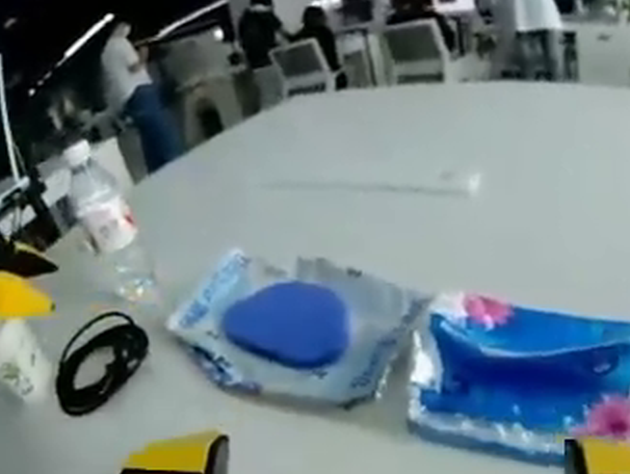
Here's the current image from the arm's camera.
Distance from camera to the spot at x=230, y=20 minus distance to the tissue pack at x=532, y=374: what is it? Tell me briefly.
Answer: Around 4.48 m, I think.
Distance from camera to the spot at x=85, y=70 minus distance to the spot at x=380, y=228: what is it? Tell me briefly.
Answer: Around 3.94 m, I think.
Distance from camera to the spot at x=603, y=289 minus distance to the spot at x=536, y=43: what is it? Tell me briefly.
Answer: Around -1.96 m, I think.
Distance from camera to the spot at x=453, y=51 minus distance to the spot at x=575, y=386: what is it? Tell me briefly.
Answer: Around 2.27 m, I think.
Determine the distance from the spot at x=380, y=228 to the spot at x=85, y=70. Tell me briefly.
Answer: It comes to 5.44 m.
